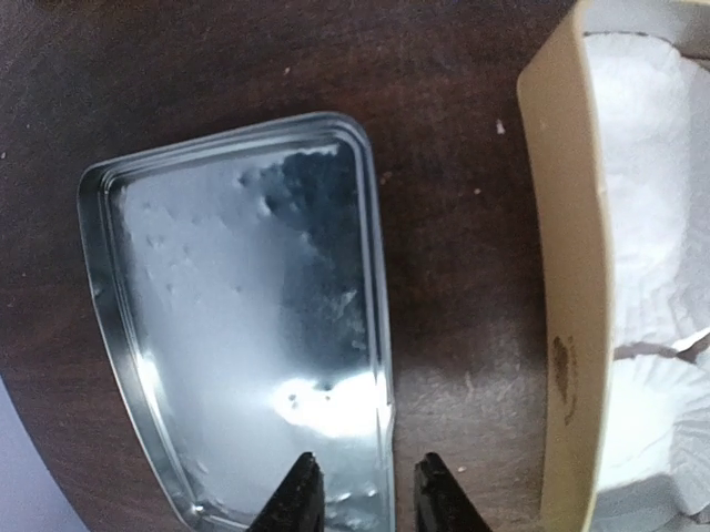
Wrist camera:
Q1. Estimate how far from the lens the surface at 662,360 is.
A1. 9.9 centimeters

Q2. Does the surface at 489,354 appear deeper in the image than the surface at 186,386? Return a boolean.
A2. false

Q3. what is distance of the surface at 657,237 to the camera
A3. 9.4 centimeters

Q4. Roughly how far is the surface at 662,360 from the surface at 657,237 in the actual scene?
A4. 4.3 centimeters

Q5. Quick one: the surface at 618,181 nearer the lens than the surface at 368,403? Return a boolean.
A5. true

